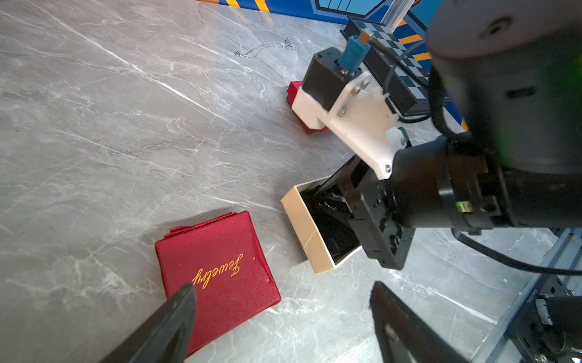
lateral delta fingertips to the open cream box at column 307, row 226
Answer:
right by 0.024 metres
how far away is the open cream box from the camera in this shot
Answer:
approximately 0.216 metres
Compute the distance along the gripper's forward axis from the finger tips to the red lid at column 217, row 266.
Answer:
approximately 0.064 metres
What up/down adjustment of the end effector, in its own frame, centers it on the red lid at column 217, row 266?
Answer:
down by 0.058 metres
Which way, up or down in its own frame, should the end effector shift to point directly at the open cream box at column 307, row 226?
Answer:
down
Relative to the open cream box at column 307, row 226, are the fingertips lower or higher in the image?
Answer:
lower
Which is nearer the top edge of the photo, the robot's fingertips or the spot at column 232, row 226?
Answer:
the spot at column 232, row 226
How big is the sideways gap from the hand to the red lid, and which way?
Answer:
left by 0.059 metres
